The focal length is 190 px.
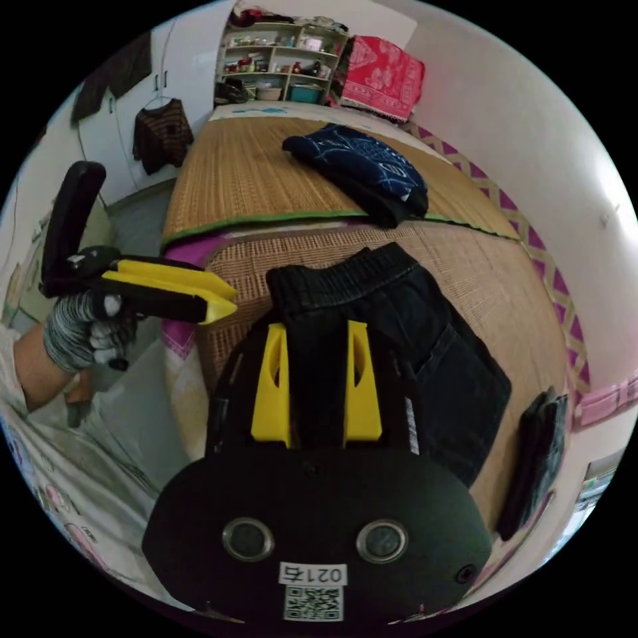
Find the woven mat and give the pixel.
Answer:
[505,279]

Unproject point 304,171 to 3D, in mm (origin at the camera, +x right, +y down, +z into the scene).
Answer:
(-38, -340, 342)

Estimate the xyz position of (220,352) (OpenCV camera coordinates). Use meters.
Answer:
(-0.107, 0.030, 0.182)

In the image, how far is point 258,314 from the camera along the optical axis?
20.5 cm

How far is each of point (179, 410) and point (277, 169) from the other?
465 mm

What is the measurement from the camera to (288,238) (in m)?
0.255

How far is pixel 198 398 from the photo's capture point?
0.166 metres

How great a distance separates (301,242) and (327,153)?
27.9 cm

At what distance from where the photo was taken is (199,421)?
15.8cm

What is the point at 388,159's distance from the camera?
0.327 m

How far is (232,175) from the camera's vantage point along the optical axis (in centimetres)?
28.6

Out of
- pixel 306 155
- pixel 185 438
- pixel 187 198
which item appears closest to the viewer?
pixel 185 438

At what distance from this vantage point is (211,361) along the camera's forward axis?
178 millimetres

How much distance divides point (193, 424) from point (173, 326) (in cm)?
11.2

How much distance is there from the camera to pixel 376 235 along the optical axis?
307 millimetres

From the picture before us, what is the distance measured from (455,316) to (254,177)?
1.497 ft

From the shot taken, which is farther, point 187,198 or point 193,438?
point 187,198

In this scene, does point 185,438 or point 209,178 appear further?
point 209,178
